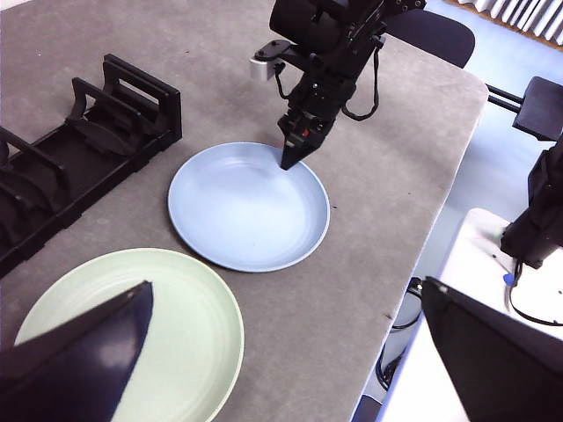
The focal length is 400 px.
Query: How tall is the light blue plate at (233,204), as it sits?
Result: I'd say 1.8 cm.
